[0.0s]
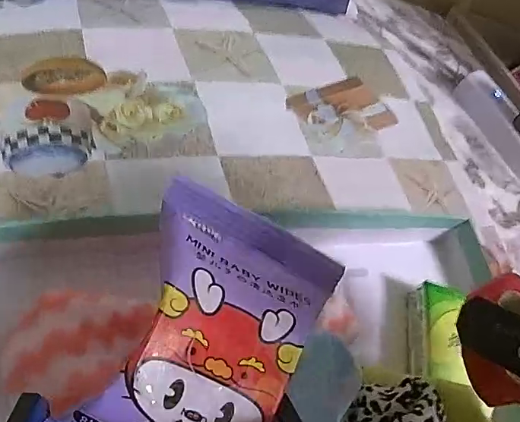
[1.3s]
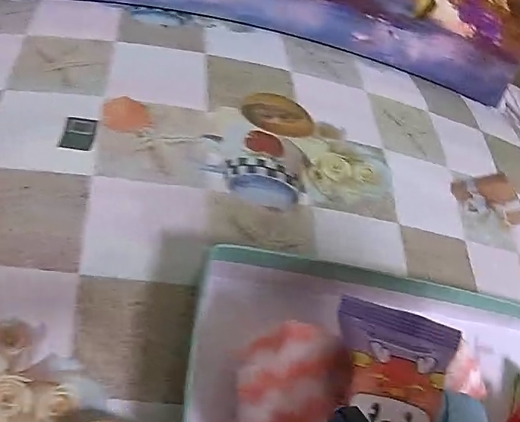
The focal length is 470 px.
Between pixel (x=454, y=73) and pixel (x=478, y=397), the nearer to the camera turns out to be pixel (x=478, y=397).
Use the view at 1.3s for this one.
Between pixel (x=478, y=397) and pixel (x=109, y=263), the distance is 22.2 centimetres.
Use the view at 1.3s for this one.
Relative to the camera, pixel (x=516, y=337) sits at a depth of 29.8 centimetres.
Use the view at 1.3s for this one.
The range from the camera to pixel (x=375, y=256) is 28.7 centimetres.
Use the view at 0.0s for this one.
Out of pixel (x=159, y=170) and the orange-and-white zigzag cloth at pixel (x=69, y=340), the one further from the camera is pixel (x=159, y=170).
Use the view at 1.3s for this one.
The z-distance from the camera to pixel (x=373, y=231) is 29.7 centimetres.
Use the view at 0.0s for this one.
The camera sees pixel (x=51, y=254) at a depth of 19.5 centimetres.
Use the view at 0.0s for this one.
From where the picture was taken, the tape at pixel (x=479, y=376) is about 15.8 centimetres away.
